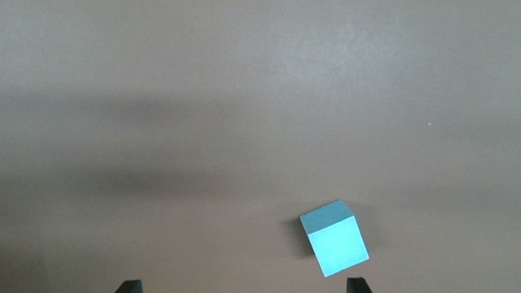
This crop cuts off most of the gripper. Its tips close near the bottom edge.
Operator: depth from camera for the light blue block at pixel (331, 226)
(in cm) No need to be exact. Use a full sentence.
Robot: The estimated depth of the light blue block at pixel (331, 226) from the camera is 40 centimeters.
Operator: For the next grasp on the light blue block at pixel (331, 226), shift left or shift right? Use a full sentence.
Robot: With respect to the fingers, the light blue block at pixel (331, 226) is located on the right.
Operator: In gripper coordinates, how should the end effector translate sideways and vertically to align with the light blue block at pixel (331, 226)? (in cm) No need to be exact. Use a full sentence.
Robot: Aligning the claw with the light blue block at pixel (331, 226) in the gripper's own frame takes 9 centimeters to the right and 5 centimeters down.
